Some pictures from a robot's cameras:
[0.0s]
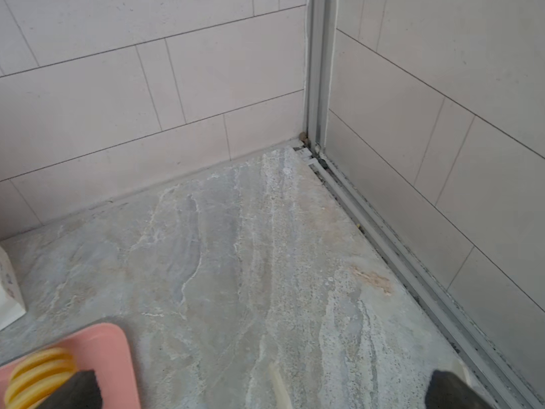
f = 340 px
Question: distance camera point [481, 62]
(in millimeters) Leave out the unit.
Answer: 309

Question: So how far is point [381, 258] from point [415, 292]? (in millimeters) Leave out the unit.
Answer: 52

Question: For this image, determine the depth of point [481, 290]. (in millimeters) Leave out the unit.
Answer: 392

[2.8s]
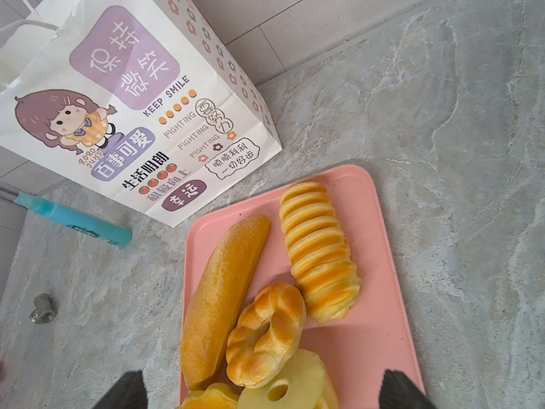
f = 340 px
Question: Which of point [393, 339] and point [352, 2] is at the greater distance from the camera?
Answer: point [352, 2]

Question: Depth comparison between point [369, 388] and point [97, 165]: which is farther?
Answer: point [97, 165]

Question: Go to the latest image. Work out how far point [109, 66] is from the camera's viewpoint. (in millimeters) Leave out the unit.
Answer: 307

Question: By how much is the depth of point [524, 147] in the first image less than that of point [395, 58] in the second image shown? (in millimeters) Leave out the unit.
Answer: 134

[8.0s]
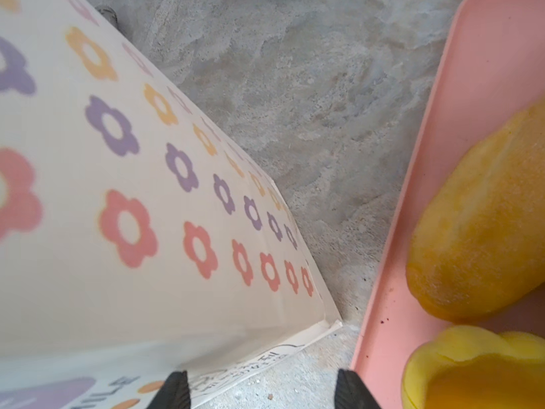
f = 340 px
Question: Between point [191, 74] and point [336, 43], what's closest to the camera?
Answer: point [336, 43]

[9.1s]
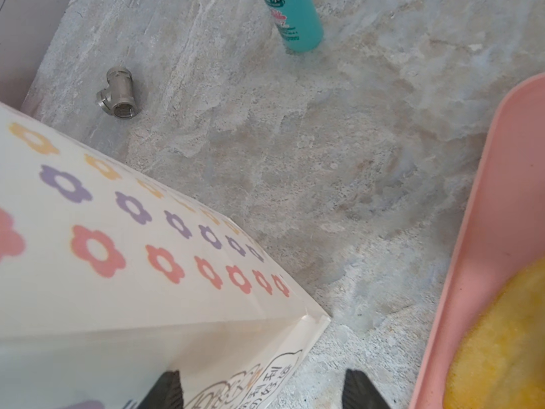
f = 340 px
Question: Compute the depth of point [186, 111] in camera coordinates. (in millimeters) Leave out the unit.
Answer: 330

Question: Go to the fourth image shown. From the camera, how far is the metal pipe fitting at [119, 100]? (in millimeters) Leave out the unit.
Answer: 338

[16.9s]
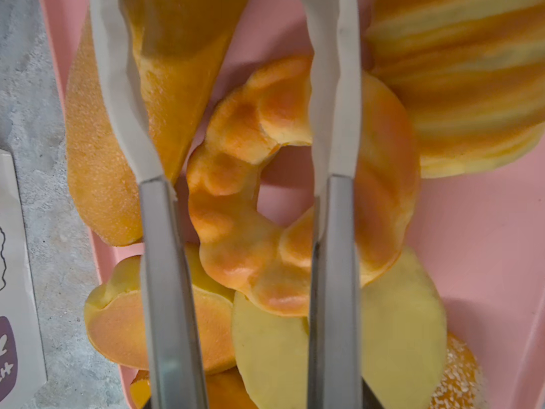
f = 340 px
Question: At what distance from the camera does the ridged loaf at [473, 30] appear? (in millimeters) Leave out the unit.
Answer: 112

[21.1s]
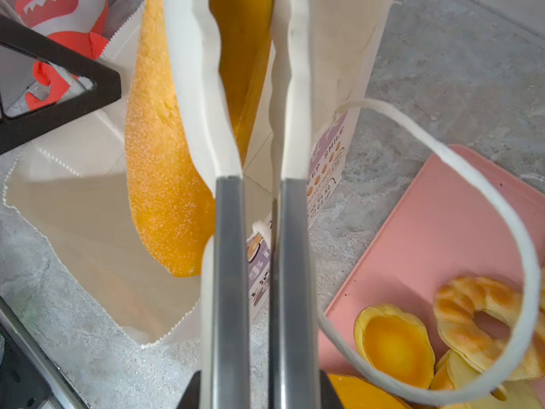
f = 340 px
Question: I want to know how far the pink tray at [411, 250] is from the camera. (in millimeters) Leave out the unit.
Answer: 409

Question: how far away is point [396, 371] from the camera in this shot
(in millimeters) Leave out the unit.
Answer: 338

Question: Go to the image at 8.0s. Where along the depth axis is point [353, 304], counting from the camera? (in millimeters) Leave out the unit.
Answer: 225

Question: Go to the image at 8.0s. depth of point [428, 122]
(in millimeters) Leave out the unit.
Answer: 230

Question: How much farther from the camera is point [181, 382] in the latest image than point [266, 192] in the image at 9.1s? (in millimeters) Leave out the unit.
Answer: 116

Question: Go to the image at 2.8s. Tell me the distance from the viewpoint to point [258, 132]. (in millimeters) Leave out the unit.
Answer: 432

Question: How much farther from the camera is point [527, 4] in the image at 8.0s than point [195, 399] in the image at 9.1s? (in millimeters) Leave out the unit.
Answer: 108

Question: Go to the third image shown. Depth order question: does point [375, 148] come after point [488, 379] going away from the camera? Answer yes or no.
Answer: Yes

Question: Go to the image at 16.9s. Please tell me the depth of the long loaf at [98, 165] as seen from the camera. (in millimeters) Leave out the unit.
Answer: 147

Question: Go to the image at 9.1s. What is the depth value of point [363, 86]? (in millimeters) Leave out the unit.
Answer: 264

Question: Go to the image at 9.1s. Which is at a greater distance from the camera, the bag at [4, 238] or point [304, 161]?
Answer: point [304, 161]

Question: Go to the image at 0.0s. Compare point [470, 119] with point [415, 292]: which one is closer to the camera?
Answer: point [470, 119]

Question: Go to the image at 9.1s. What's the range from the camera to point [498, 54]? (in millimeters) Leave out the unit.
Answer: 233

